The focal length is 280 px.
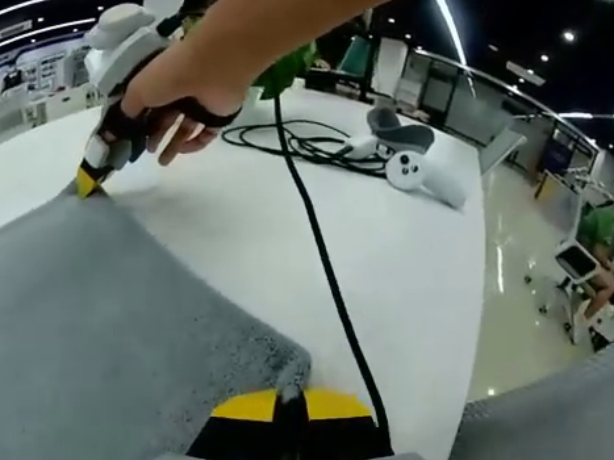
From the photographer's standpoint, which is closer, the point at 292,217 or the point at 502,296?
the point at 292,217

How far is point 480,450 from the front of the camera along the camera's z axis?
0.317ft

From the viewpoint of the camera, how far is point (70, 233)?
0.589 feet

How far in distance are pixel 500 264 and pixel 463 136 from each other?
15.629 ft

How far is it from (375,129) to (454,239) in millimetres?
353

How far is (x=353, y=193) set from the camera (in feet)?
1.159

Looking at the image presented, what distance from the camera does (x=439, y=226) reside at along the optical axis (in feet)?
1.092

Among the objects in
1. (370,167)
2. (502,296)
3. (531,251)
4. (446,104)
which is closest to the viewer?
(370,167)

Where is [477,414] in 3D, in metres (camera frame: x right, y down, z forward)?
(0.113, 0.115, 0.125)

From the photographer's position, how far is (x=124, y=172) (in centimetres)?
31.1

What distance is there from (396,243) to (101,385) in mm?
275

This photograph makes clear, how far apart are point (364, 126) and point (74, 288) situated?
0.799 meters

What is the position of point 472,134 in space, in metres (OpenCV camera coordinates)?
(3.801, -2.316, 5.364)

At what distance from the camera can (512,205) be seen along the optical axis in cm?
322.1

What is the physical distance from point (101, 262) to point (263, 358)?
0.141 metres

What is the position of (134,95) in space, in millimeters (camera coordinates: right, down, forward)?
(-125, -104, 159)

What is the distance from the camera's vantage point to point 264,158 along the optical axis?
0.408m

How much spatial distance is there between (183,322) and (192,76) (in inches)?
5.98

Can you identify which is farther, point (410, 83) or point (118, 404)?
point (410, 83)

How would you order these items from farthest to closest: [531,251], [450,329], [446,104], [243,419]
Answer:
[446,104], [531,251], [450,329], [243,419]

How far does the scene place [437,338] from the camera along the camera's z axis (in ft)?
0.592

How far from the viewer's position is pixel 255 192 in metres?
0.312

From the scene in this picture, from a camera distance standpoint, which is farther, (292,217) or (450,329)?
(292,217)
